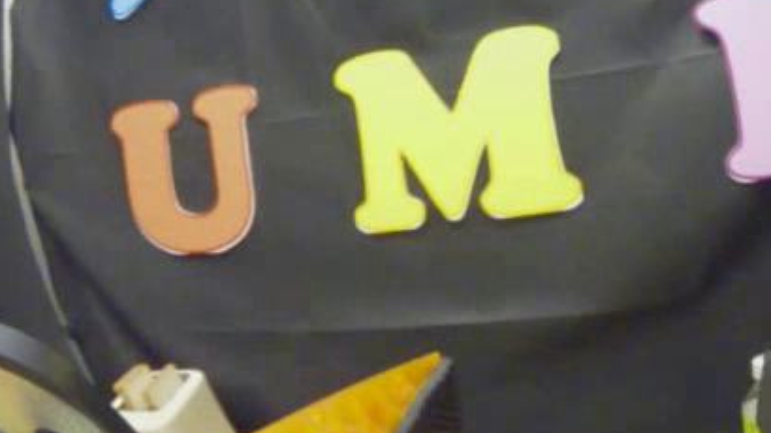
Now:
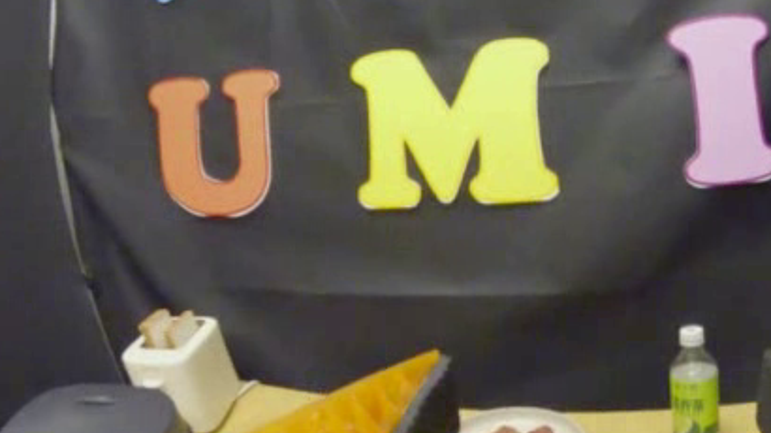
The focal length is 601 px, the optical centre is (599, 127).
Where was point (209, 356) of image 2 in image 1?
[198, 414]
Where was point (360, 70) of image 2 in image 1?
[345, 76]
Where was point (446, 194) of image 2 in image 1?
[454, 210]
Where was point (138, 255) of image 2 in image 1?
[118, 302]
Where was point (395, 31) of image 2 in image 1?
[381, 29]
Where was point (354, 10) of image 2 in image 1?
[333, 9]
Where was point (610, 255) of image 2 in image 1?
[650, 269]
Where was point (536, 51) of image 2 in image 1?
[544, 40]
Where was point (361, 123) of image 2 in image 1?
[351, 136]
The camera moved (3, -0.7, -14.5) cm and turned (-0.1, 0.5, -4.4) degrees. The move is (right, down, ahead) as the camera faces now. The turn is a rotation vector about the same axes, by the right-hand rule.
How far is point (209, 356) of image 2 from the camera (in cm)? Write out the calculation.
Match in image 1: (198, 414)
Lens distortion: too large to triangulate
Depth ≈ 75.3 cm
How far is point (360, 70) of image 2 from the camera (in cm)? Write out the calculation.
Match in image 1: (345, 76)
Lens distortion: too large to triangulate
Depth ≈ 101.3 cm
